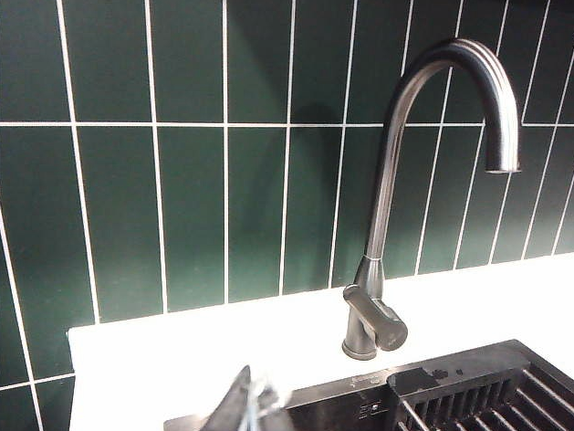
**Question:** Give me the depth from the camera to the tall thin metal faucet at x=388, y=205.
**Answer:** It's about 19 in away.

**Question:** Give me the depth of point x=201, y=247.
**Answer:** It's about 20 in away.

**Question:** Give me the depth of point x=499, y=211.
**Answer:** It's about 27 in away.

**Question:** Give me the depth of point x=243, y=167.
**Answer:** It's about 20 in away.

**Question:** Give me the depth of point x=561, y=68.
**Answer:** It's about 25 in away.

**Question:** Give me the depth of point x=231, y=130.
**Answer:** It's about 19 in away.

